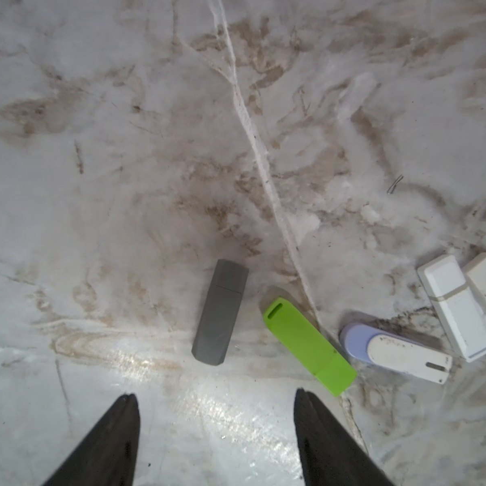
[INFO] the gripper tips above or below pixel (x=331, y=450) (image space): above
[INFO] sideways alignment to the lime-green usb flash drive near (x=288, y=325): right by 4 centimeters
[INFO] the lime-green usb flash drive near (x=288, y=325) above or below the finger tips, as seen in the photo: above
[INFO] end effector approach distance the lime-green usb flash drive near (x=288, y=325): 5 centimeters
